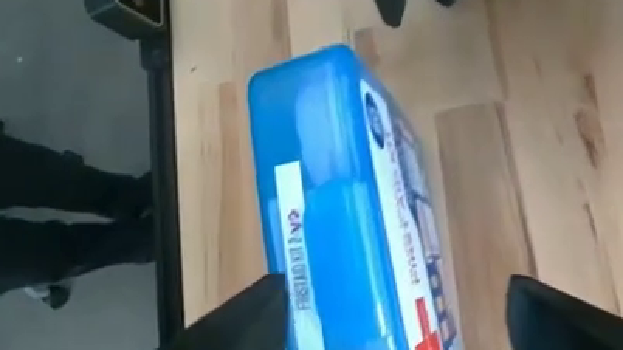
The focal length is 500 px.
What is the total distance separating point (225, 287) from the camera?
33.3 centimetres

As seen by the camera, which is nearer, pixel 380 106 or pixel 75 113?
pixel 380 106

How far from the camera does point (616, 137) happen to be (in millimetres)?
252

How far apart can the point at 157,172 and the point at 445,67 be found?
212 millimetres

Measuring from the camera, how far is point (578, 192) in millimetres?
254

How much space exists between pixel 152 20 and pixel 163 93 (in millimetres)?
50

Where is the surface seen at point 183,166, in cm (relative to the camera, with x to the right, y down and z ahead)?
(-8.8, -0.5, 36.3)

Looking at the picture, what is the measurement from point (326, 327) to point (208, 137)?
0.229 meters

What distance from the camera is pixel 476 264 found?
27.0 centimetres

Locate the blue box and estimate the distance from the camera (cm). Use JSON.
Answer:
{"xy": [363, 284], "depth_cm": 15.6}

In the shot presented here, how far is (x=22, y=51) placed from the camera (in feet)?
5.440

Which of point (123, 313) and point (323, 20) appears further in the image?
point (123, 313)

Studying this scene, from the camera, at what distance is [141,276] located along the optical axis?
4.339ft

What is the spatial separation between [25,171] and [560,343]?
1.010 meters

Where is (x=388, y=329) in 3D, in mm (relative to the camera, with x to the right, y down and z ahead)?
(24, 48, 153)

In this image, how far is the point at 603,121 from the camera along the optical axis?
256mm

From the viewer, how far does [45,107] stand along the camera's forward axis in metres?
1.574
